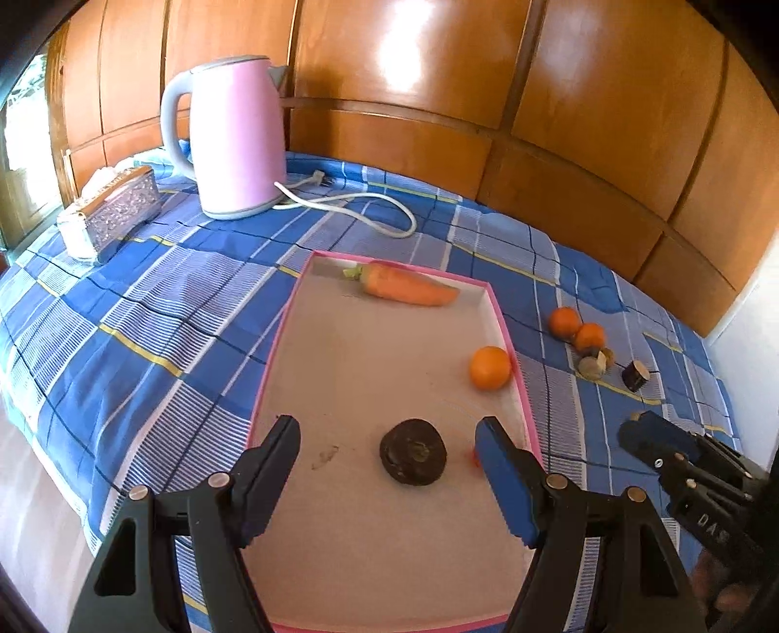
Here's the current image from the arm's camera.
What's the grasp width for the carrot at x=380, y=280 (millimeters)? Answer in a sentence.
From the image, the width of the carrot at x=380, y=280 is estimated at 32 millimeters.

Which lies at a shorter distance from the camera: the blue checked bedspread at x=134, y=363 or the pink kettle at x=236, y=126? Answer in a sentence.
In this photo, of the blue checked bedspread at x=134, y=363 and the pink kettle at x=236, y=126, the one closer to the camera is the blue checked bedspread.

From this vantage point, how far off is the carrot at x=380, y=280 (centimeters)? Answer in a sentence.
The estimated depth of the carrot at x=380, y=280 from the camera is 27.4 centimeters.

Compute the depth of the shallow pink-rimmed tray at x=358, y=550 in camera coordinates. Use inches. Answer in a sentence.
The shallow pink-rimmed tray at x=358, y=550 has a depth from the camera of 5.8 inches.

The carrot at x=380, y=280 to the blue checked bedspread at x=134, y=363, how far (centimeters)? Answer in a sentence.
The estimated distance from the blue checked bedspread at x=134, y=363 to the carrot at x=380, y=280 is 24.6 centimeters.

